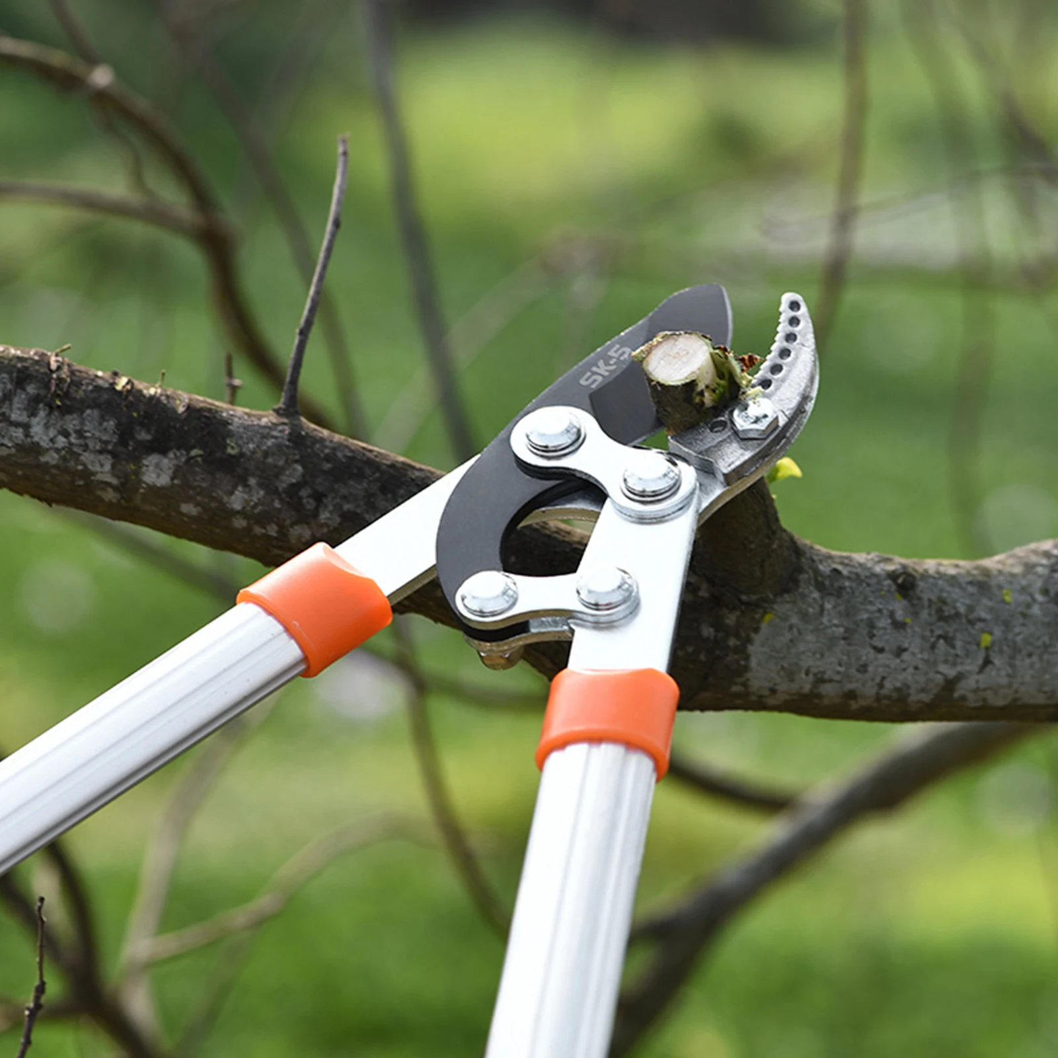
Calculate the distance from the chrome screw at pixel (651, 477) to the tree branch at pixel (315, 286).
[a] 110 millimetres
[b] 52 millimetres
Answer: a
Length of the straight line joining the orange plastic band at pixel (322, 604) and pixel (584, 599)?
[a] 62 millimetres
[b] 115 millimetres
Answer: a
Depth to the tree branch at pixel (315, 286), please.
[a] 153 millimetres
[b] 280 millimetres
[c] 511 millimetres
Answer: c
